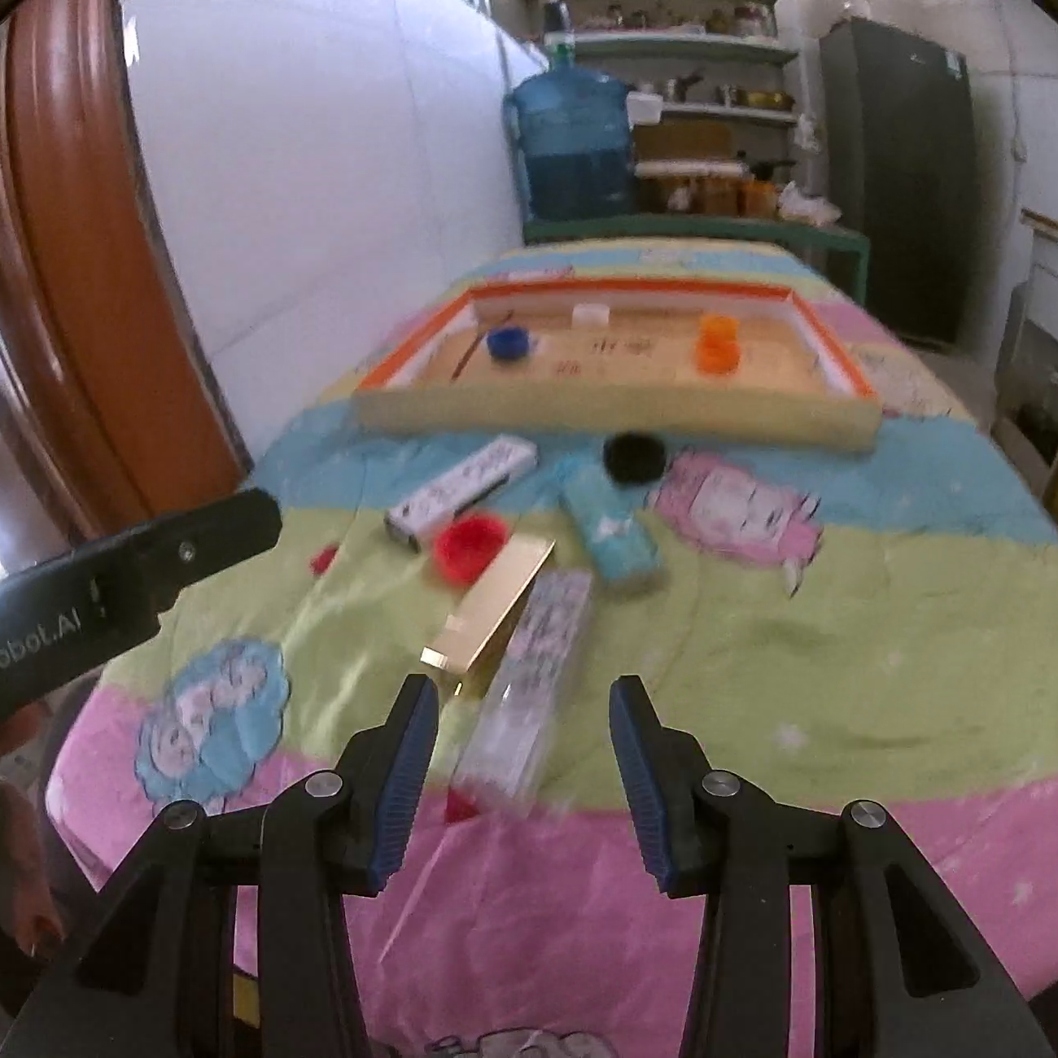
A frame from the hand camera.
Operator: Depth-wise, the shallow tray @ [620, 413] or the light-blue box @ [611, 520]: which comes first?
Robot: The light-blue box
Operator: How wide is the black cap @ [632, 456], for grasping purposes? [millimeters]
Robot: Roughly 30 millimeters
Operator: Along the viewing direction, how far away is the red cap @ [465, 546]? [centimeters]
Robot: Roughly 20.7 centimeters
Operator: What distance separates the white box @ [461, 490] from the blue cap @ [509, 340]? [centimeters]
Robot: Roughly 17.3 centimeters
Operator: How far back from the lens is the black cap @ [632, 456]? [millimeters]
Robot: Roughly 226 millimeters
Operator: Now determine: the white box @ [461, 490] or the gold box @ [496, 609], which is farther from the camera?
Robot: The white box
